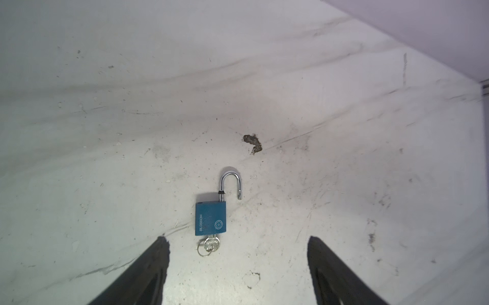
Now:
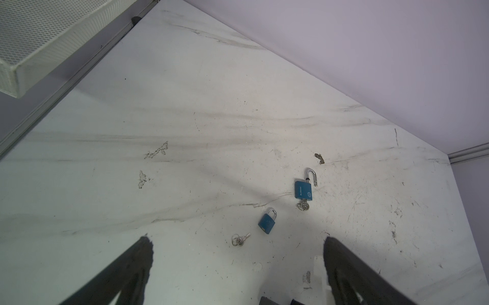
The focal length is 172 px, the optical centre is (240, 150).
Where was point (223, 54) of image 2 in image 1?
out of view
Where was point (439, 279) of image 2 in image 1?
[428, 280]
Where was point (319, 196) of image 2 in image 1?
[246, 214]
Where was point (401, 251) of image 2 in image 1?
[379, 259]
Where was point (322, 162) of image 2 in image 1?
[257, 150]
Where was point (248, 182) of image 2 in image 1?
[90, 229]
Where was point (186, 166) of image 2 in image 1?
out of view
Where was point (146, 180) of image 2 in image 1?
out of view
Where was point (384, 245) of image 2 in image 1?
[353, 260]
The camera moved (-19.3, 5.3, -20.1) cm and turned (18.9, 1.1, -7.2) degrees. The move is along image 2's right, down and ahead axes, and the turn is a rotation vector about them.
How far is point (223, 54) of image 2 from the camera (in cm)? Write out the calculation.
In image 1: out of view, so can't triangulate
Depth by eye ~ 46.2 cm
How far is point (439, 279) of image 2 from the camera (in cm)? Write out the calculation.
In image 1: (428, 280)
Lens distortion: small, but non-square pixels can throw off triangulation
Depth by eye ~ 42.4 cm
